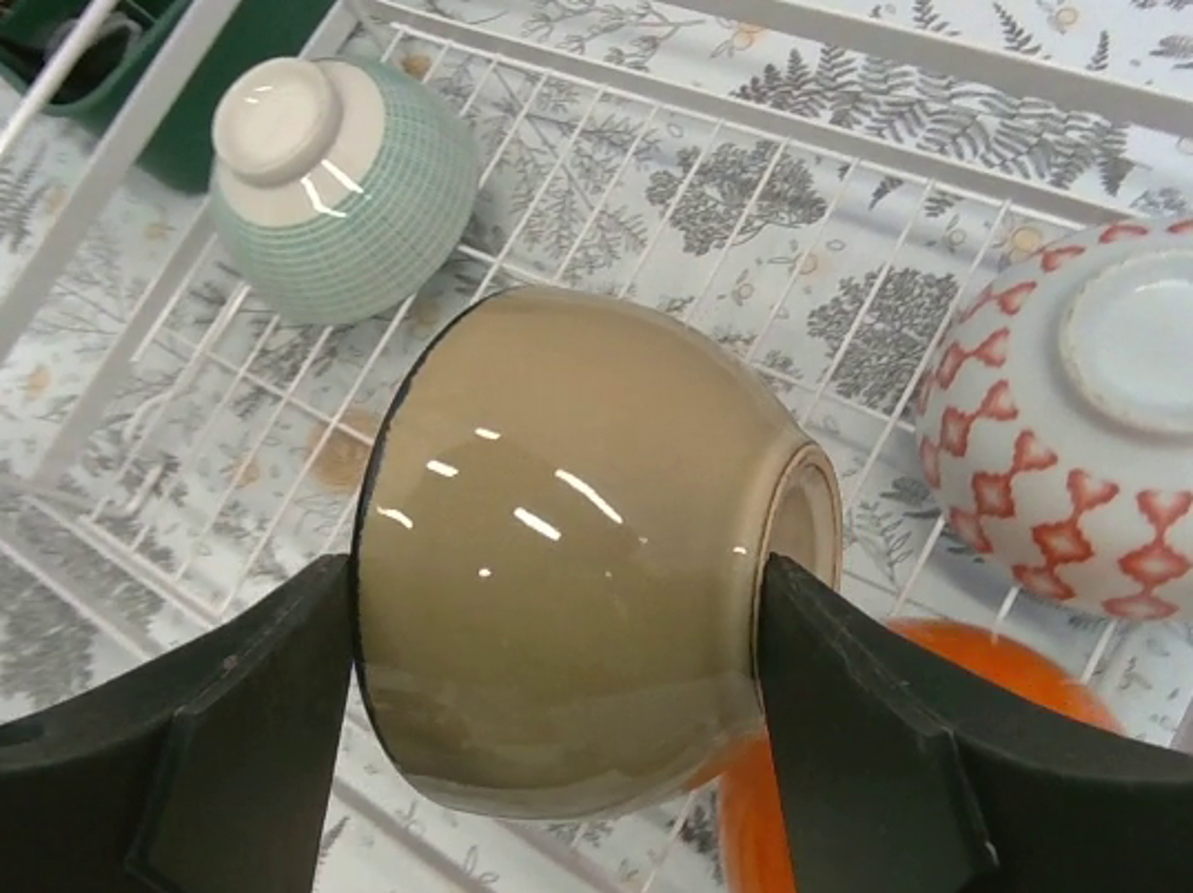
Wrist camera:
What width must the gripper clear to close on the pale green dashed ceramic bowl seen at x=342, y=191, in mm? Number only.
99
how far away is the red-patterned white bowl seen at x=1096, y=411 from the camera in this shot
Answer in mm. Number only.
209
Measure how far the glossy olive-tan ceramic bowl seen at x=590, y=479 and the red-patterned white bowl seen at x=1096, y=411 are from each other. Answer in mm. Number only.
144
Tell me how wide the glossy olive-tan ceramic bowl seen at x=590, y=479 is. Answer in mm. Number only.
70
